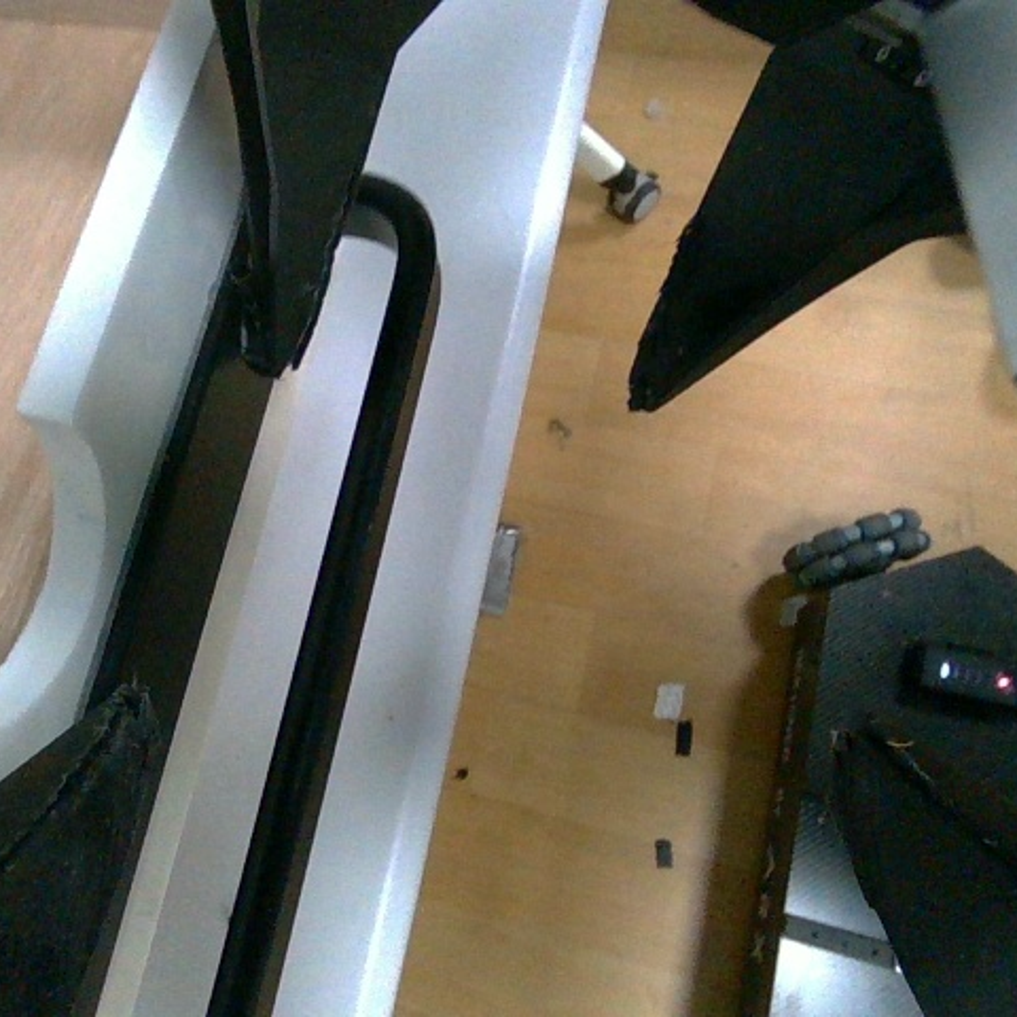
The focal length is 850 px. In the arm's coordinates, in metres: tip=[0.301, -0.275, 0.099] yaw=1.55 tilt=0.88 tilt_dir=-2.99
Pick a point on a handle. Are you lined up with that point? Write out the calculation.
Handle: pixel (363, 551)
Where the gripper would land, going straight down: (554, 808)
Offset right in the image ≈ -0.020 m
Offset up in the image ≈ 0.028 m
Image right, in the arm's axes = (cos(yaw), sin(yaw)) = (cos(1.55), sin(1.55)) = (0.021, 1.000)
Image up, in the arm's axes = (-sin(yaw), cos(yaw)) = (-1.000, 0.021)
Move = offset right × image right + offset up × image up = -0.020 × (0.021, 1.000) + 0.028 × (-1.000, 0.021) = (-0.028, -0.019) m
New position = tip + move = (0.301, -0.275) + (-0.028, -0.019) = (0.273, -0.294) m
Length of the move = √((-0.028)² + (-0.019)²) = 0.034 m
Lined up (within 0.02 m)? 0.034 ≥ 0.02, so no
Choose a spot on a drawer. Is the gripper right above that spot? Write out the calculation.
Drawer: pixel (509, 318)
Where the gripper would land, going straight down: (554, 808)
Offset right in the image ≈ -0.002 m
Offset up in the image ≈ 0.167 m
Image right, in the arm's axes = (cos(yaw), sin(yaw)) = (cos(1.55), sin(1.55)) = (0.021, 1.000)
Image up, in the arm's axes = (-sin(yaw), cos(yaw)) = (-1.000, 0.021)
Move = offset right × image right + offset up × image up = -0.002 × (0.021, 1.000) + 0.167 × (-1.000, 0.021) = (-0.167, 0.002) m
New position = tip + move = (0.301, -0.275) + (-0.167, 0.002) = (0.134, -0.273) m
Length of the move = √((-0.167)² + 0.002²) = 0.167 m
Lined up (within 0.02 m)? 0.167 ≥ 0.02, so no
